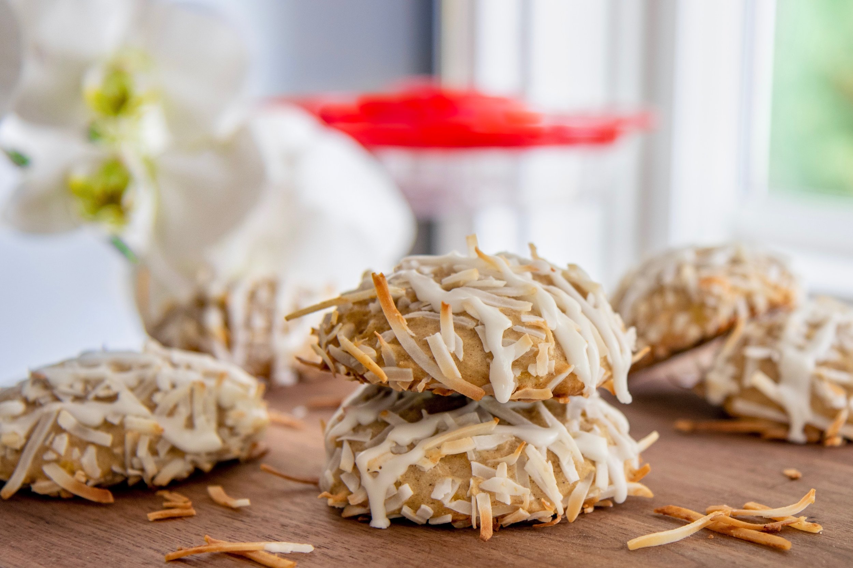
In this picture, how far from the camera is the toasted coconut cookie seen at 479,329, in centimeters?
It's 24.8 cm away.
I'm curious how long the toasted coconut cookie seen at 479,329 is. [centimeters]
I'd say 6.4 cm.
